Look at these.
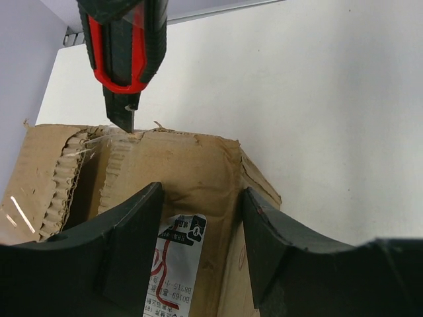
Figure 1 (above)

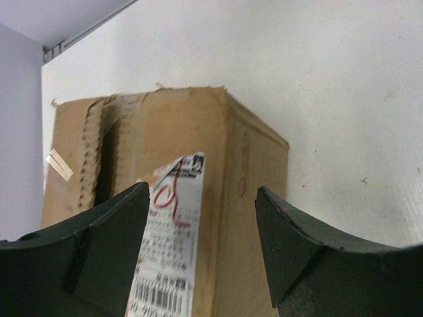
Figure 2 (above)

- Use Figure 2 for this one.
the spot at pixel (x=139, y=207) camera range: 13.3 cm
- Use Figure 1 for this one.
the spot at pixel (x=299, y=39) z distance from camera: 35.2 cm
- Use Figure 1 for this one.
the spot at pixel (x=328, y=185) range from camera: 29.0 cm
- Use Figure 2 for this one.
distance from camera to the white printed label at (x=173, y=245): 16.6 cm
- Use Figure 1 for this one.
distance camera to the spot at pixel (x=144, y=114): 40.9 cm
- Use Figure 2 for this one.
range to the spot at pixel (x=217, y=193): 15.6 cm
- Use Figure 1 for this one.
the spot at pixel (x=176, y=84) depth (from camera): 40.2 cm
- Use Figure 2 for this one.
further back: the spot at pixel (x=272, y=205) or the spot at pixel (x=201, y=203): The spot at pixel (x=201, y=203)
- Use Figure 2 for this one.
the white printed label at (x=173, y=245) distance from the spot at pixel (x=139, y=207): 4.6 cm
